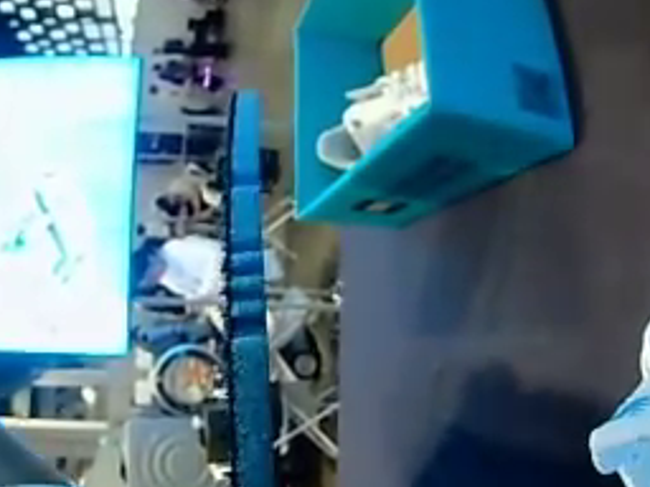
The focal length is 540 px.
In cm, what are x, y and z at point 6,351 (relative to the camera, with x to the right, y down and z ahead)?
(-112.9, 35.5, 163.0)

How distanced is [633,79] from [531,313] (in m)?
0.222

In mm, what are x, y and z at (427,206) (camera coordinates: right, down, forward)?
(119, -44, 614)

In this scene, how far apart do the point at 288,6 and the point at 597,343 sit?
4.888 m

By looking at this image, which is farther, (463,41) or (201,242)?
(201,242)

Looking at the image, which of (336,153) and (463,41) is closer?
(463,41)

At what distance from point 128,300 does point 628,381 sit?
1665mm

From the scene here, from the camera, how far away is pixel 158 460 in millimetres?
2906

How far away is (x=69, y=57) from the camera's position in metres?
1.456

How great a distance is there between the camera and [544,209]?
0.444 metres

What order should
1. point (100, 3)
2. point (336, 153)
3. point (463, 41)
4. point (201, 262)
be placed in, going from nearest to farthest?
point (463, 41)
point (336, 153)
point (201, 262)
point (100, 3)

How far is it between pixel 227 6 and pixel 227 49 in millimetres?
695

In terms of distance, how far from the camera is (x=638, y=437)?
151 millimetres

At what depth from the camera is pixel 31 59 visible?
4.644 ft

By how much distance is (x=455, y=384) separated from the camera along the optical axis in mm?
561

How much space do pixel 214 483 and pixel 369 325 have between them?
104.78 inches

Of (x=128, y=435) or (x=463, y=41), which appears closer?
(x=463, y=41)

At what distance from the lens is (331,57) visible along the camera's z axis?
0.752 m

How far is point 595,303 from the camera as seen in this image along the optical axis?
37.7cm

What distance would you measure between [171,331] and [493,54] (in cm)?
322.4

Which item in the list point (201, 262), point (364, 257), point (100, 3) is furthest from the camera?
point (100, 3)

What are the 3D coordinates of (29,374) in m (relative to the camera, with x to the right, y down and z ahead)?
(-3.566, 1.501, 5.611)

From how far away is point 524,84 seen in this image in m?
0.394
